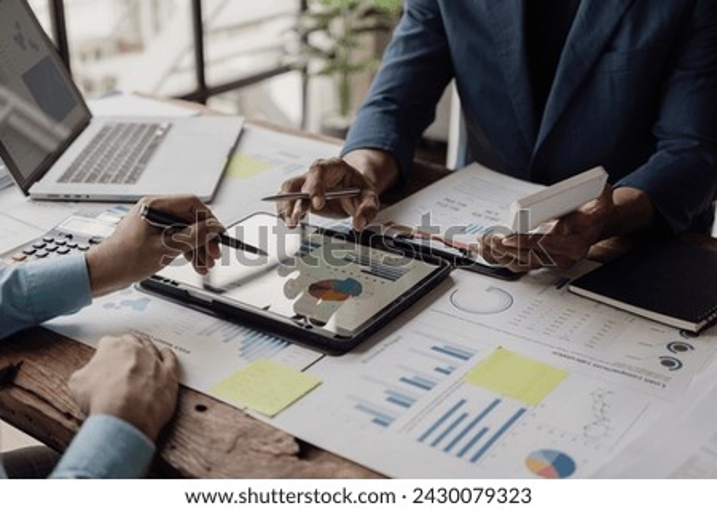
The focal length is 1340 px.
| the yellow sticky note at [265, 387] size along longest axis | 0.09m. |
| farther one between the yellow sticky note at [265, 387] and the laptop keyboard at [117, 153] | The laptop keyboard. |
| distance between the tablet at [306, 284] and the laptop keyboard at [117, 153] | 0.42m. |
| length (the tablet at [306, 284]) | 0.27m. |
